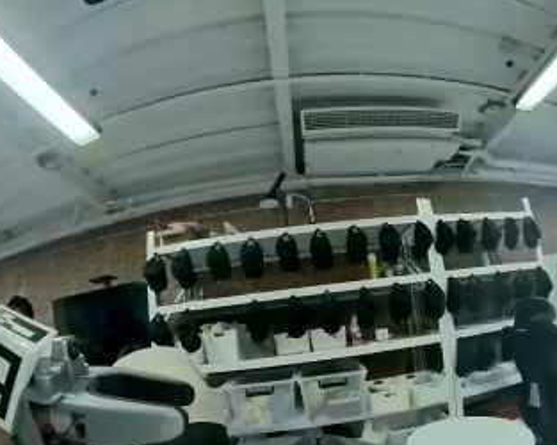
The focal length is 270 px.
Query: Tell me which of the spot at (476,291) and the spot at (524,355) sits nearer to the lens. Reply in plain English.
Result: That would be the spot at (524,355).
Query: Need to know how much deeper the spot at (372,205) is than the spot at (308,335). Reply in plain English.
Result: By about 0.85 m.
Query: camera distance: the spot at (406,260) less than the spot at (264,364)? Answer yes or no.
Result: no
